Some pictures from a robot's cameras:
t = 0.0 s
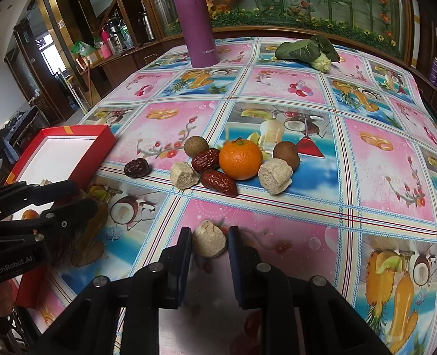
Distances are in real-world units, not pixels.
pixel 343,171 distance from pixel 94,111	43 cm
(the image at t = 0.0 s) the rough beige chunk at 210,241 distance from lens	11 cm
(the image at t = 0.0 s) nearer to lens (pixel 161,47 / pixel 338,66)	pixel 338,66
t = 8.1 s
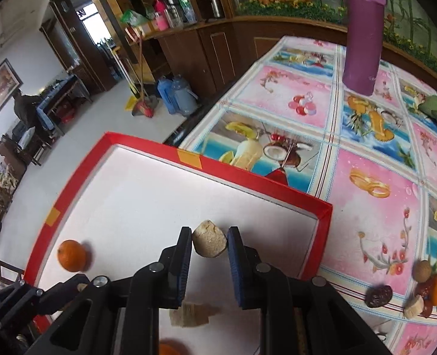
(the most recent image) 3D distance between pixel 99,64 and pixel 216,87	272 cm
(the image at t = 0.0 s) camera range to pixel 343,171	14 cm
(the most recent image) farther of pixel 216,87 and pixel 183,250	pixel 216,87
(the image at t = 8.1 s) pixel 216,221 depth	15 cm
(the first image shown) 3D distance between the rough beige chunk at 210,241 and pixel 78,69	221 cm
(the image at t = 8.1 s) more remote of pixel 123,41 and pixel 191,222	pixel 123,41
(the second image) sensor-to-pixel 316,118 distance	21 cm
